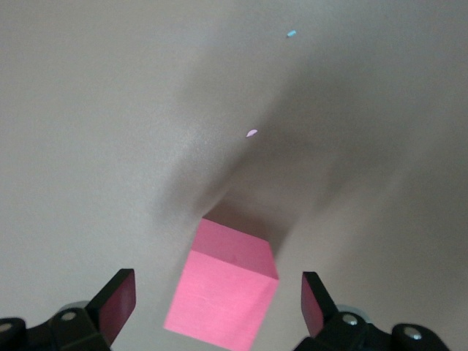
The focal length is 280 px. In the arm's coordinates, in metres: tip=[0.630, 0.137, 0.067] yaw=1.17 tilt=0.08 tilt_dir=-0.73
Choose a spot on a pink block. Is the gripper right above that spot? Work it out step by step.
Pink block: pixel (228, 283)
Spot straight below the gripper: (220, 274)
Error right in the image ≈ 0.005 m
Error up in the image ≈ -0.006 m
Image right, in the arm's axes = (cos(yaw), sin(yaw)) = (cos(1.17), sin(1.17)) = (0.390, 0.921)
Image up, in the arm's axes = (-sin(yaw), cos(yaw)) = (-0.921, 0.390)
Move = error right * image right + error up * image up = 0.005 * (0.390, 0.921) + (-0.006) * (-0.921, 0.390) = (0.007, 0.002) m
Target = tip + move = (0.630, 0.137) + (0.007, 0.002) = (0.637, 0.139) m
Length of the move = sqrt(0.007^2 + 0.002^2) = 0.007 m
Lined up (within 0.02 m)? 0.007 < 0.02, so yes
